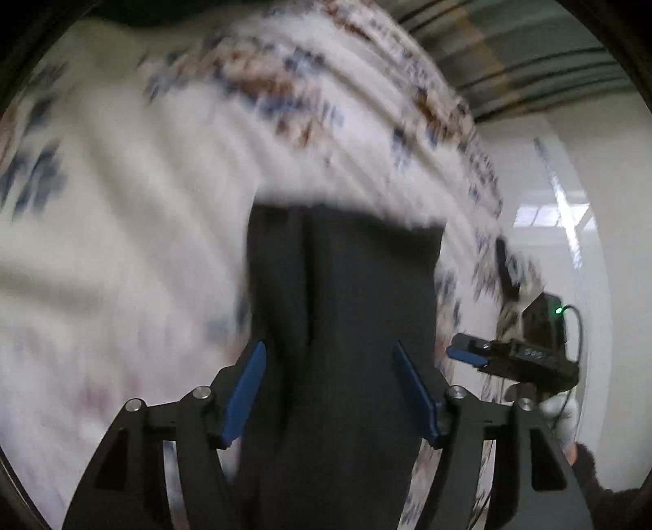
Please verify whether the lens is less than 10 in from the surface at (126,327). Reply YES or NO. Answer: YES
please estimate depth for the surface at (185,164)
No need to be exact. Reply in plain English. Answer: It's 6 in away.
How far does the surface at (369,107) lie from the point of view of this shot? No need to be exact. Reply in plain English. Answer: Depth: 12 in.
The surface at (437,99) is how far from the surface at (402,96)? No need to be exact. Reply in plain English. Answer: 10 in
Which of the surface at (402,96) or the surface at (302,432) is the shorter distance from the camera? Reply in plain English. Answer: The surface at (302,432) is closer.
Please tell me the depth of the surface at (437,99) as seen from the camera. No need to be exact. Reply in plain English. Answer: Roughly 20 in.
Please tell me the depth of the surface at (395,101) as seen from the camera. No need to be exact. Reply in plain English. Answer: Estimated at 13 in.
